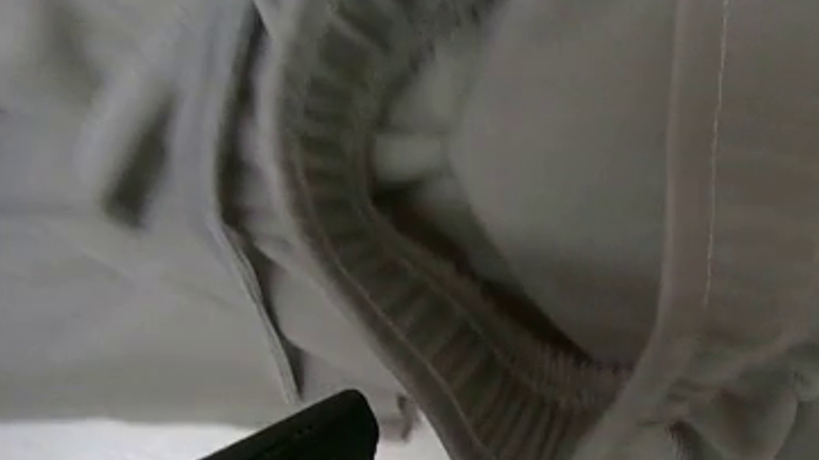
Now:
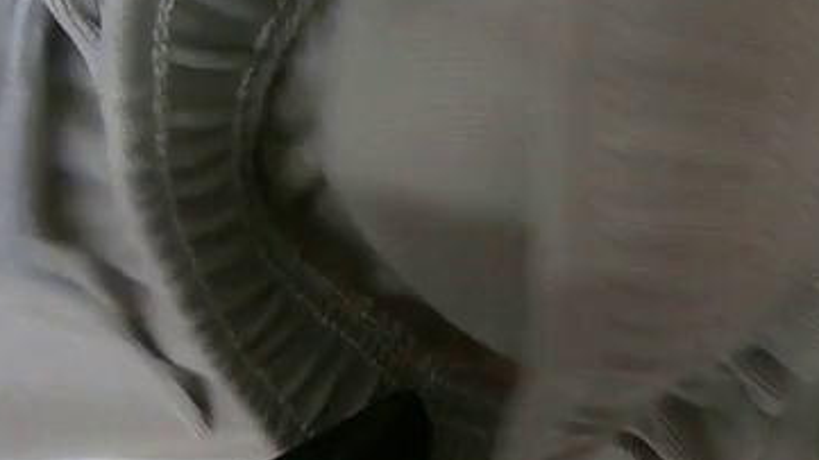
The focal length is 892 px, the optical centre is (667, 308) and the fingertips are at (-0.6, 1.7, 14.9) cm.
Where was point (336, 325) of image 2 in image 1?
[457, 302]
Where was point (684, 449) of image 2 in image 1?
[724, 430]
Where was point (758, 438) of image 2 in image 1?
[787, 424]
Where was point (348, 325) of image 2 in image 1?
[465, 303]
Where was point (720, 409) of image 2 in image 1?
[758, 398]
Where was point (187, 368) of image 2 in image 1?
[292, 341]
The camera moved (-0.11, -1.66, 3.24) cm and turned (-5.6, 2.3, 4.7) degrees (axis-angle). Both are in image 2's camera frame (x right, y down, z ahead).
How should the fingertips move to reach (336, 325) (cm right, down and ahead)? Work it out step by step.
In image 1: (457, 302)
Lens distortion: small
Without the rotation = (457, 302) rotated by (5.6, -2.3, -4.7) degrees = (414, 233)
Disparity in y = 233 - 325 = -92 px
Pixels from centre = 233 - 308 = -75 px
Depth = (focal length · move down - pixels from centre · move ahead) / disparity = (892 · (-1.66) - (-75) · 3.24) / (-92) = (-1480.72 - (-243)) / (-92) = -1237.72 / (-92) = 13.5 cm
Right of the camera = (x - centre x) · depth / focal length = (336 - 667) · 13.5 / 892 = -5.0 cm
Down from the camera = (y - centre y) · depth / focal length = (325 - 308) · 13.5 / 892 = 0.3 cm
From the fingertips = (right, down, depth) - fingertips = (-5.0, 0.3, 13.5) - (-0.6, 1.7, 14.9) = (-4.4, -1.4, -1.4) cm
Between the fingers? no
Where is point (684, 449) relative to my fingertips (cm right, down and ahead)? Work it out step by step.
In image 1: (724, 430)
Lens distortion: small
Without the rotation = (724, 430) rotated by (5.6, -2.3, -4.7) degrees = (694, 338)
Disparity in y = 338 - 449 = -111 px
Pixels from centre = 338 - 308 = 30 px
Depth = (focal length · move down - pixels from centre · move ahead) / disparity = (892 · (-1.66) - 30 · 3.24) / (-111) = (-1480.72 - 97.2) / (-111) = -1577.92 / (-111) = 14.2 cm
Right of the camera = (x - centre x) · depth / focal length = (684 - 667) · 14.2 / 892 = 0.3 cm
Down from the camera = (y - centre y) · depth / focal length = (449 - 308) · 14.2 / 892 = 2.2 cm
From the fingertips = (right, down, depth) - fingertips = (0.3, 2.2, 14.2) - (-0.6, 1.7, 14.9) = (0.9, 0.5, -0.7) cm
Between the fingers? yes
